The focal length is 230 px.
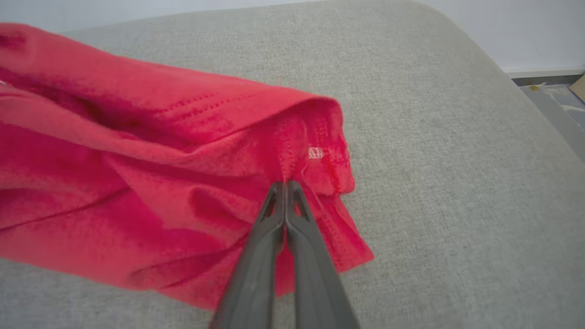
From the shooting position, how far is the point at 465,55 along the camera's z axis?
0.228 m

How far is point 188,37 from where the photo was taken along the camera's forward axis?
0.734 feet

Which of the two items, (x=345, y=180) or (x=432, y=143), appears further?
(x=432, y=143)

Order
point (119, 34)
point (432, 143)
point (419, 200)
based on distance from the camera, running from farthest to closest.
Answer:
1. point (119, 34)
2. point (432, 143)
3. point (419, 200)

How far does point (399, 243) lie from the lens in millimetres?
126

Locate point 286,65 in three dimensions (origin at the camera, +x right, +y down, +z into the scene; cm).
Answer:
(-0.7, -10.3, 19.8)

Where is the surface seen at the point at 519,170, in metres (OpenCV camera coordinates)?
(0.161, -0.007, 0.154)

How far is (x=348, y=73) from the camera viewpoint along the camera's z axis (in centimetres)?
19.4

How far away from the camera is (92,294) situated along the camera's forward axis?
0.112 m

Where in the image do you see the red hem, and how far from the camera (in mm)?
(315, 169), 131 mm

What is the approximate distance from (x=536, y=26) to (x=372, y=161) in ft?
2.575

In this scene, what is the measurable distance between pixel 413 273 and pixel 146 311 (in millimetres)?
142

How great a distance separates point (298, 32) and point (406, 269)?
0.238 meters

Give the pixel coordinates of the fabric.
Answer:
(286, 158)

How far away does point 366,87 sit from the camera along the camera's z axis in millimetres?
186

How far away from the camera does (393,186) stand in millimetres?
143

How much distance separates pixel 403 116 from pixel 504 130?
0.278ft

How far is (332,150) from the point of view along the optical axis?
0.139 meters
